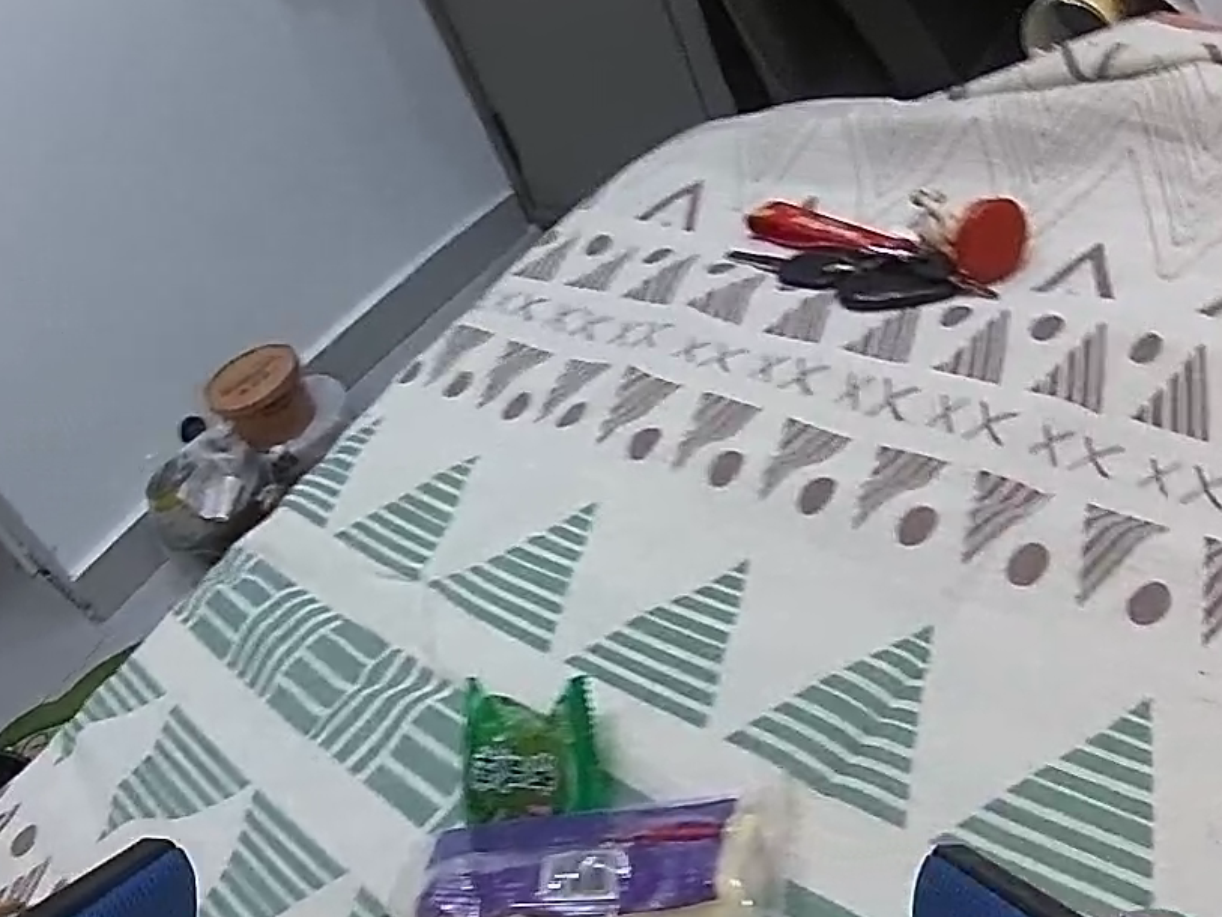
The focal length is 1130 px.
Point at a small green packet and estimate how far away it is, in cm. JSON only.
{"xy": [522, 755], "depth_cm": 36.3}
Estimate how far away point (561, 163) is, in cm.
160.6
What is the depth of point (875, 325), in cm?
47.4
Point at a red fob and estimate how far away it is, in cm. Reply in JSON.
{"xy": [991, 241], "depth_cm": 45.6}
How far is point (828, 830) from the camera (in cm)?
31.8
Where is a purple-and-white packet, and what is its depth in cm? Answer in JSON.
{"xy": [591, 892], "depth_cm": 31.3}
